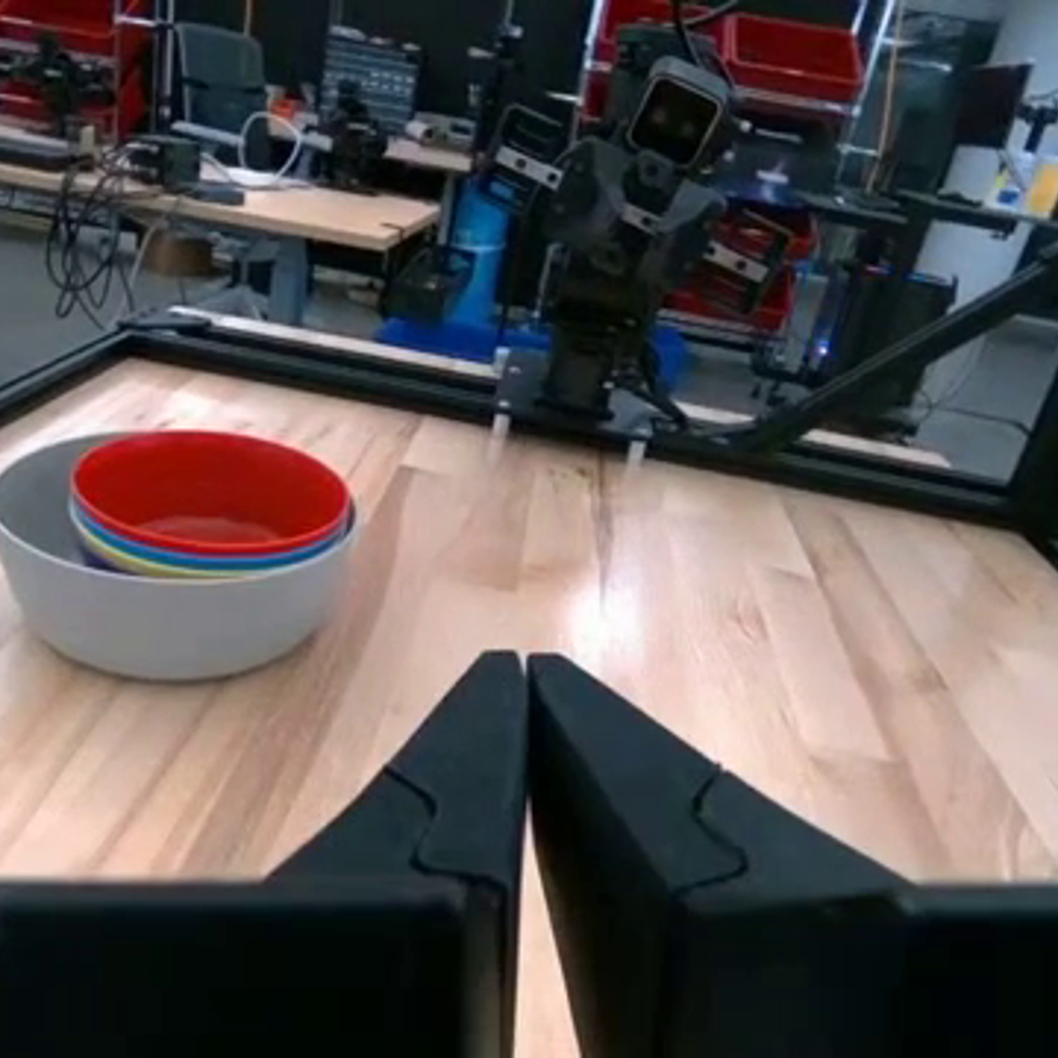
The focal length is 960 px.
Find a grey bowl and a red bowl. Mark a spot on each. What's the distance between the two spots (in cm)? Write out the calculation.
Grey bowl: at (154, 630), depth ≈ 37.0 cm
Red bowl: at (201, 495), depth ≈ 46.8 cm
Gap in the image plane ≈ 5.7 cm
Depth gap = 46.8 - 37.0 = 9.8 cm
Total distance = sqrt(gap in the image plane^2 + depth gap^2) = sqrt(5.7^2 + 9.8^2) = 11.3 cm
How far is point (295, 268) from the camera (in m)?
2.306
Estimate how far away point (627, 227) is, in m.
0.554
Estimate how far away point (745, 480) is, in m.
0.739
